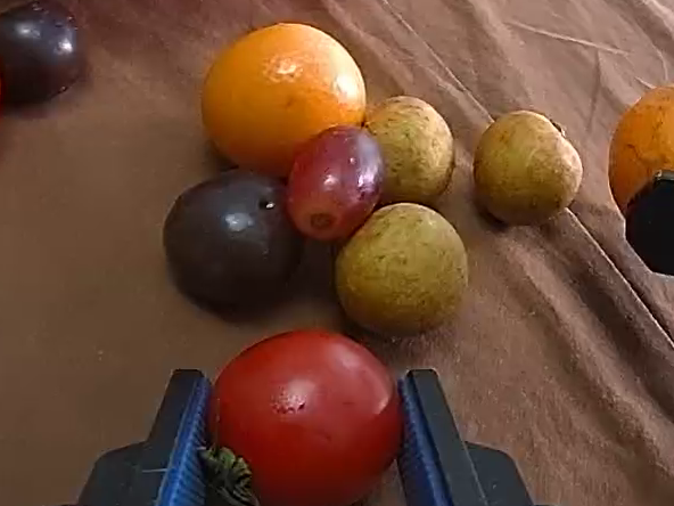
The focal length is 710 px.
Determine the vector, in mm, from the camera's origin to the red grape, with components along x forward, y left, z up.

[133, -6, 5]

